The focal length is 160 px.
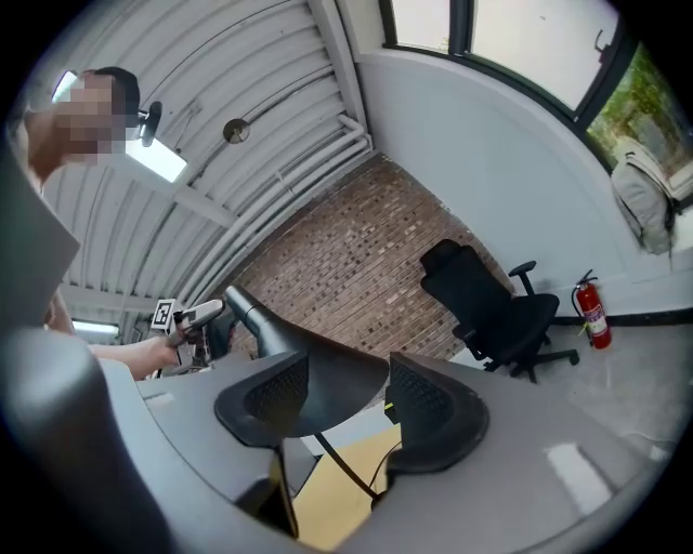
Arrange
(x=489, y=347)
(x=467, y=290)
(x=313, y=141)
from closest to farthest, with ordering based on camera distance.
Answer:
(x=489, y=347) < (x=467, y=290) < (x=313, y=141)

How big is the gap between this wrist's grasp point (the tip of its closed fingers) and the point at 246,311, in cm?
20.0

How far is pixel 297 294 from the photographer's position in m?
1.649

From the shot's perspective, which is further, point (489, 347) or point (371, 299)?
point (371, 299)

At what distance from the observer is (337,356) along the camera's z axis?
154 millimetres

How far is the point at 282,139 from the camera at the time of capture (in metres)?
1.346

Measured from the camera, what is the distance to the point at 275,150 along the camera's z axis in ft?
4.659

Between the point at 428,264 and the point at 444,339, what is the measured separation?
671 mm

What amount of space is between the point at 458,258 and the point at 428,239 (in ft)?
1.247

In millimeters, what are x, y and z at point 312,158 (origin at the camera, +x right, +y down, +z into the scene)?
(-359, -1138, 1387)

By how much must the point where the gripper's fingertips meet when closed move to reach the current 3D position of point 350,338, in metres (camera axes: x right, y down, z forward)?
(0.019, 0.535, 1.328)

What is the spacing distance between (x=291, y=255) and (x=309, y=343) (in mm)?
1717

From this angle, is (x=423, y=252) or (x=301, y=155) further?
(x=301, y=155)

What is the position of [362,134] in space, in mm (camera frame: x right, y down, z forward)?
(143, -1504, 1437)

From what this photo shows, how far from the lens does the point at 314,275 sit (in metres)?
1.642

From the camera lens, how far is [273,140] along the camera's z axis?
51.43 inches

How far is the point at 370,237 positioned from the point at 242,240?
4.743 ft

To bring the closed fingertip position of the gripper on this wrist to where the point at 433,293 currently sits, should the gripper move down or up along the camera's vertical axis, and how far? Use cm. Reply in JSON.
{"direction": "down", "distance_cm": 9.7}

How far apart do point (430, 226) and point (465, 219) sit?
35.8 cm

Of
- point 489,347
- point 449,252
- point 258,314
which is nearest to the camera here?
point 258,314

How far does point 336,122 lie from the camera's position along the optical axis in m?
1.488

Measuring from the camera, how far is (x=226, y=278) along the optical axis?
6.428 ft

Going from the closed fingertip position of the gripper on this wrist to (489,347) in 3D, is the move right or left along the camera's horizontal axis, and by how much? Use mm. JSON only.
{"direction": "right", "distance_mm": 887}

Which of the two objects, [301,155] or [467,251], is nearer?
[467,251]

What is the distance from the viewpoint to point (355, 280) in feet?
5.007

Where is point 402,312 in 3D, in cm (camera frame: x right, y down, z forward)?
(46.7, 33.4, 137.0)

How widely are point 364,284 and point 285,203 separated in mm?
1241
